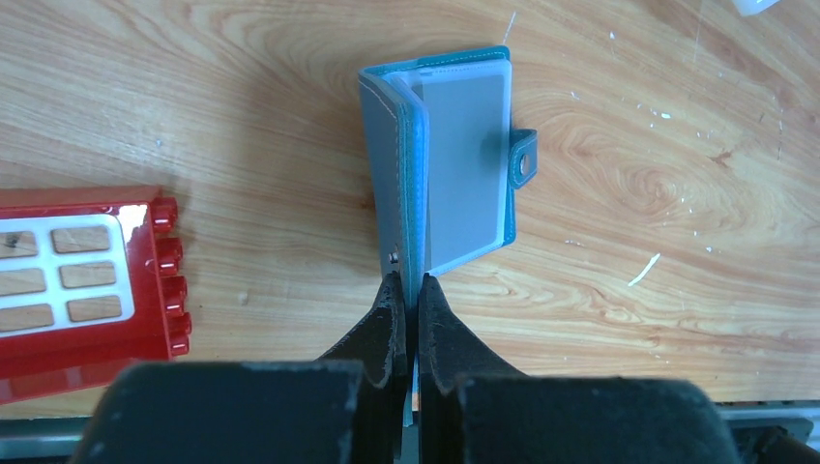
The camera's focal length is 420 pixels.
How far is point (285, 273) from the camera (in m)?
0.193
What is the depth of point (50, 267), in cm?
15.4
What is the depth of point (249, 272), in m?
0.186
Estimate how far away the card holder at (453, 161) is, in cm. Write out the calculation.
Actual span ~ 9.6 cm
Edges: (441, 55), (466, 261)
Span in pixels = sqrt((466 - 441)**2 + (261 - 55)**2) = 208 px
Depth = focal length * actual span / span in pixels = 420 * 9.6 / 208 = 19.4 cm
